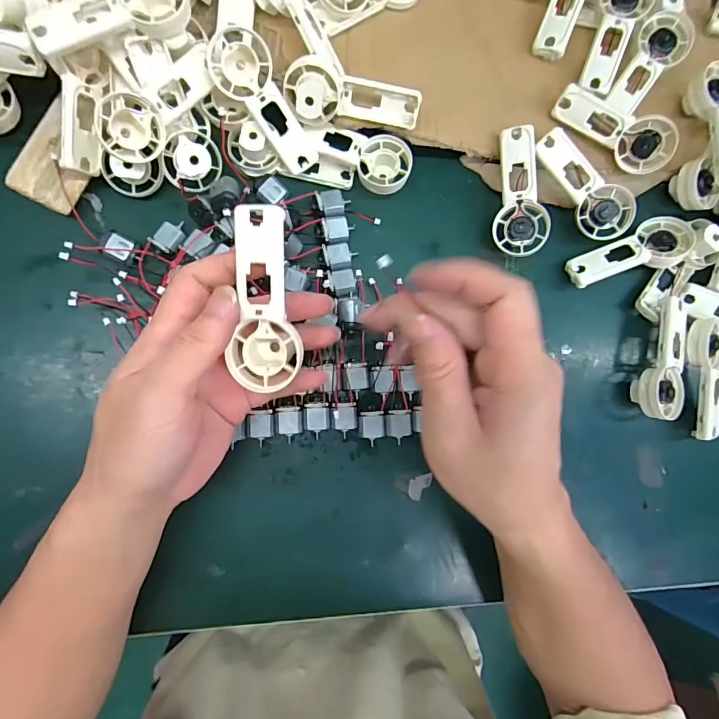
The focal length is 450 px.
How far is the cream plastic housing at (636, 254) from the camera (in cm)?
34.5
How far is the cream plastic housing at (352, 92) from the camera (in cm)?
31.3
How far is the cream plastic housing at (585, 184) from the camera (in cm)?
34.1
